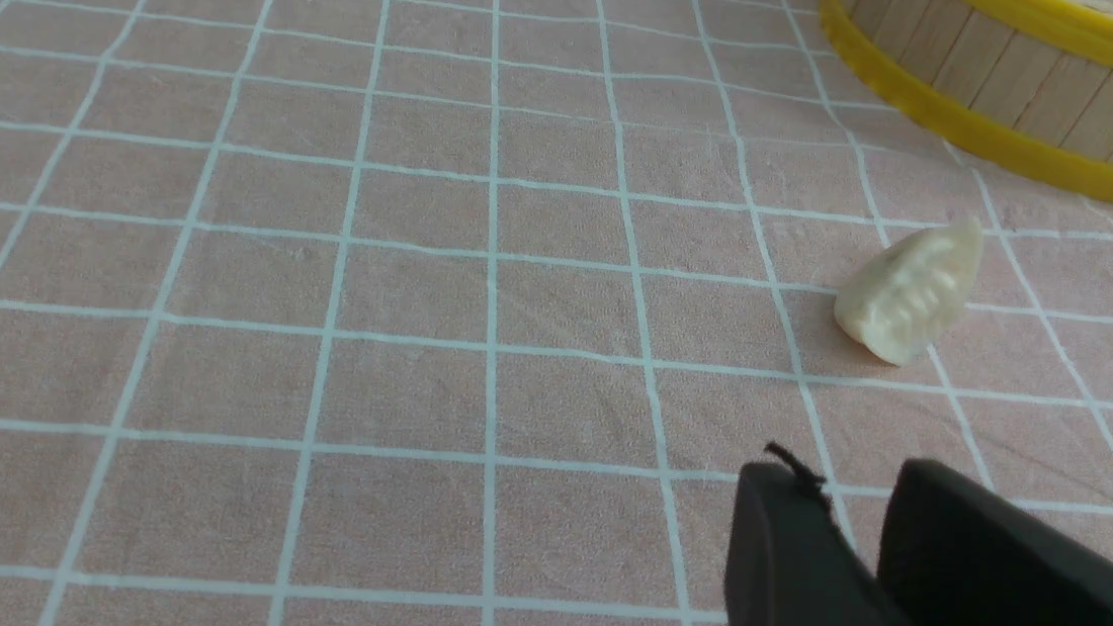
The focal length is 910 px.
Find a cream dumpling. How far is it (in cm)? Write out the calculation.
Position in the image: (911, 290)
Edge pixels: (886, 250), (953, 321)
Size in the image = √((953 − 886)² + (321 − 250)²) = 98 px
Real size ≈ 3.2 cm
Distance = focal length × real size ÷ size in the image = 910 × 3.2 ÷ 98 = 29.7 cm
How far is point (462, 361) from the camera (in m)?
0.267
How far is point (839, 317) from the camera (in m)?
0.301
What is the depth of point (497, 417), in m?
0.255
